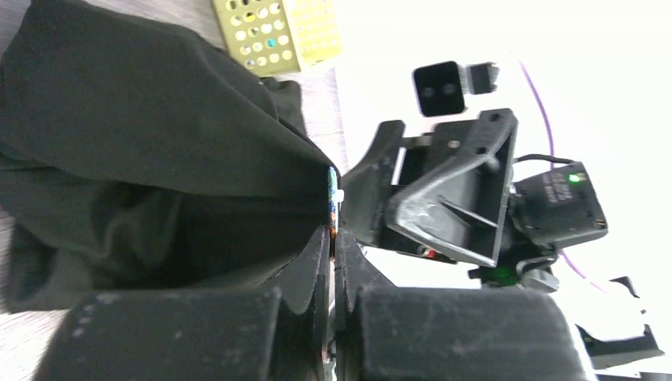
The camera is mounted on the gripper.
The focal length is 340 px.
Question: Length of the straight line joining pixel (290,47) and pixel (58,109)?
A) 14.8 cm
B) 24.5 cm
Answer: B)

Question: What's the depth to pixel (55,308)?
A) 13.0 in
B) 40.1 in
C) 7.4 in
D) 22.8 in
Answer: C)

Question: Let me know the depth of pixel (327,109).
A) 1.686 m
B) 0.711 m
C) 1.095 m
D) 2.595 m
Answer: B)

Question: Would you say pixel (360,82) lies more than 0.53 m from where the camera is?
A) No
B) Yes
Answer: B)

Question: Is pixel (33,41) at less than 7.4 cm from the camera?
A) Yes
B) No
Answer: B)

